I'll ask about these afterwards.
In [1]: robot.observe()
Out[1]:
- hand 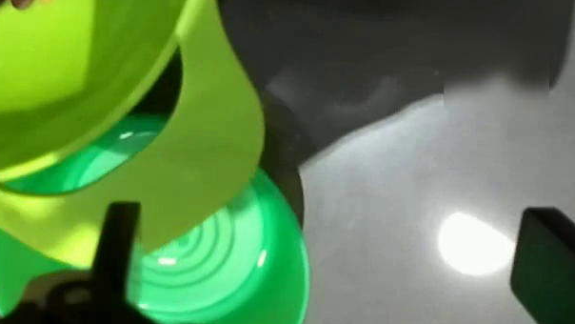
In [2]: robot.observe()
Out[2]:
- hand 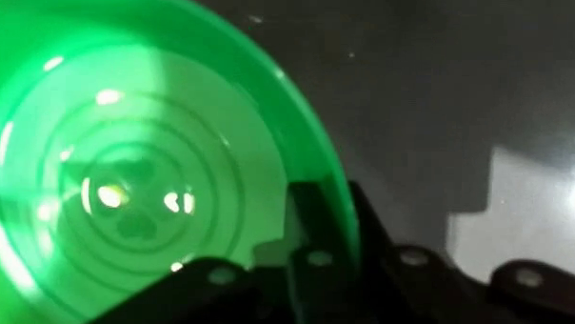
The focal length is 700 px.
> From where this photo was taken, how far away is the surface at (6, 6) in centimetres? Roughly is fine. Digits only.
15
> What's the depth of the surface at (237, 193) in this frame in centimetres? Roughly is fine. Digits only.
18
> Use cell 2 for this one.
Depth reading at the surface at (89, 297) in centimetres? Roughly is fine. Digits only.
19
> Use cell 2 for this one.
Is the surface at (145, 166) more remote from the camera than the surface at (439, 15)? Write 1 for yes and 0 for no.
0
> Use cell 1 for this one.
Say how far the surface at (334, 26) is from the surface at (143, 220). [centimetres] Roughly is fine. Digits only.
11
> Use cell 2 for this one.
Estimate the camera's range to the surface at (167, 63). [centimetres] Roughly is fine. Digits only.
18
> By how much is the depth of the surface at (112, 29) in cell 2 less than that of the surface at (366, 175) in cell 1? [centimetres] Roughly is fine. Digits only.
12
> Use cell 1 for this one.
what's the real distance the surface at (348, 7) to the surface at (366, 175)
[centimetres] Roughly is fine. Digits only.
7
